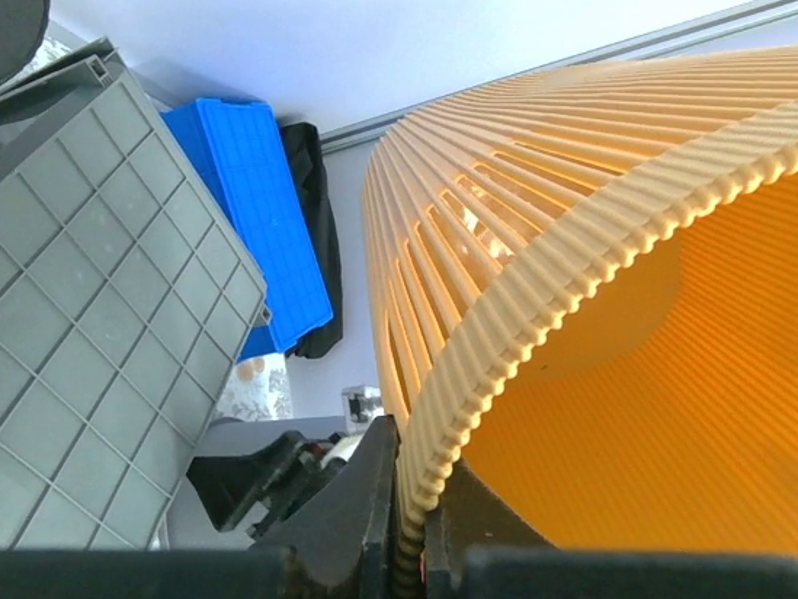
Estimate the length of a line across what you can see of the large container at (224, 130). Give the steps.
Physical size ≈ 33.8 cm
Opposite edges: (213, 99), (293, 345)
Size in the image = √((293 − 213)² + (345 − 99)²) = 259 px
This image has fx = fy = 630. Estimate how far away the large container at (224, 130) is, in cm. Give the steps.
Distance = focal length × physical size / size in the image = 630 × 33.8 / 259 = 82.2 cm
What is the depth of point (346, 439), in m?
0.54
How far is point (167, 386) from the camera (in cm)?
51.8
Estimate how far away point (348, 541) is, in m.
0.07
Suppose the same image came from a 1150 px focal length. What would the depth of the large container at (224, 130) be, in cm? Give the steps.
Distance = focal length × physical size / size in the image = 1150 × 33.8 / 259 = 150.1 cm
